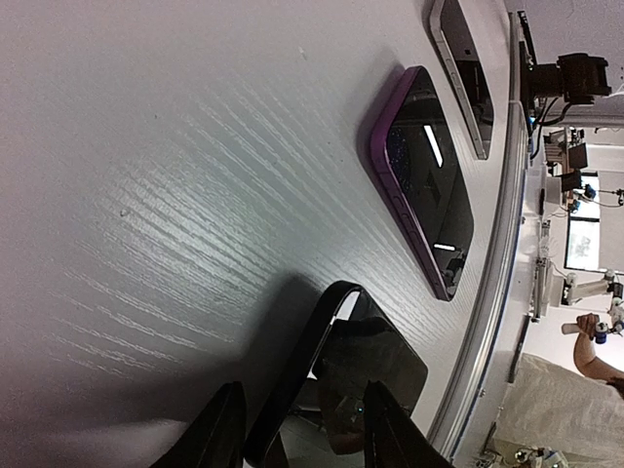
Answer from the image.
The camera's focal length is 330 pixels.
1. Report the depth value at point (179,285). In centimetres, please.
8.3
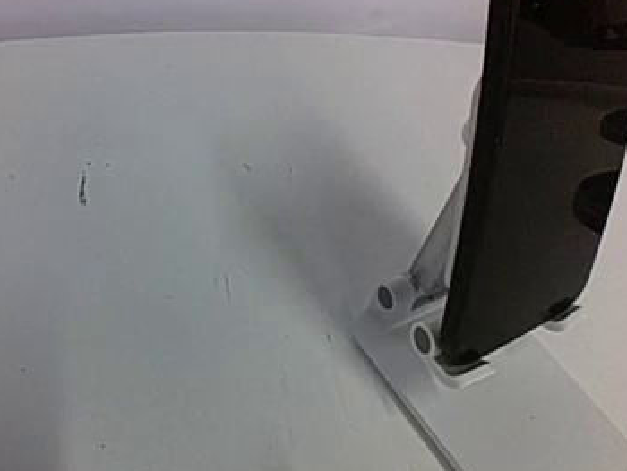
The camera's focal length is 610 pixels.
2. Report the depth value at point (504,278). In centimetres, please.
17.0
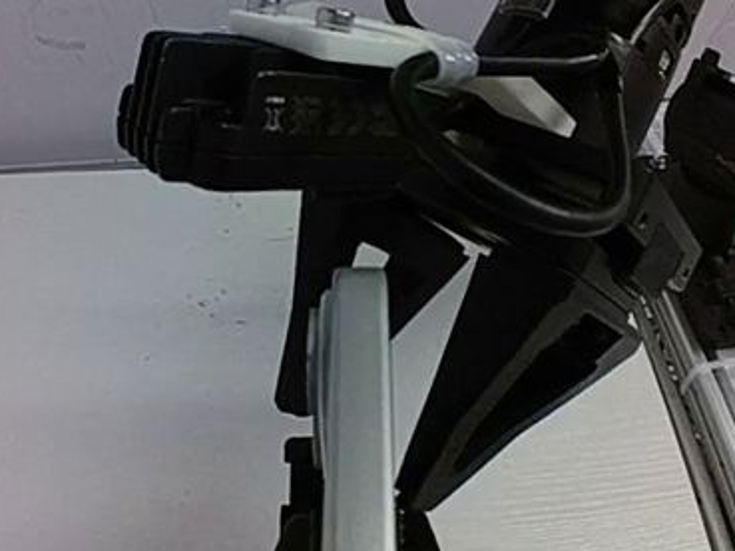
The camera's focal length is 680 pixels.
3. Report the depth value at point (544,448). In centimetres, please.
38.4
